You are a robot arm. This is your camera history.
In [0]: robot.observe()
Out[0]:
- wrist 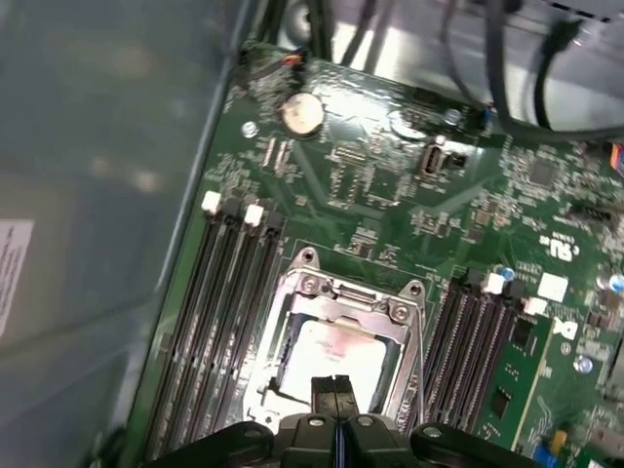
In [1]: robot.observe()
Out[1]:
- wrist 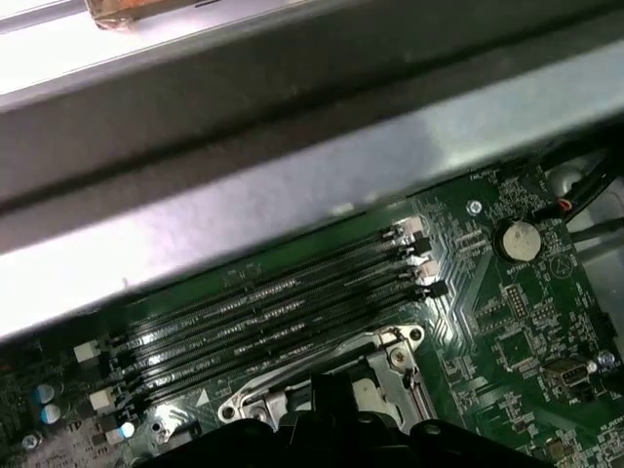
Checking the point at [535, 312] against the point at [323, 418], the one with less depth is the point at [323, 418].
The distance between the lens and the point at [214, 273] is 17.9 centimetres.
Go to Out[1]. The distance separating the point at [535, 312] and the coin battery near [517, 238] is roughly 3.9 centimetres.
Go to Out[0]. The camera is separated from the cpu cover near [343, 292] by 18.8 centimetres.
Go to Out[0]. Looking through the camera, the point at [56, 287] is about 10.8 centimetres away.
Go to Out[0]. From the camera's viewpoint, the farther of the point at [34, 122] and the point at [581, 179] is the point at [581, 179].
